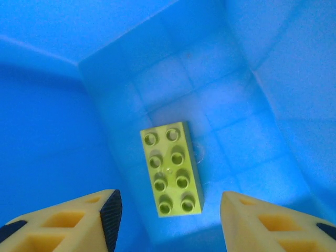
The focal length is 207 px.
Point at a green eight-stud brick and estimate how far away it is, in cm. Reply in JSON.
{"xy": [171, 169], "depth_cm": 14.5}
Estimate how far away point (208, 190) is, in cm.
15.8
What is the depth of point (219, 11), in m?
0.146
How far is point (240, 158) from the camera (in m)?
0.150
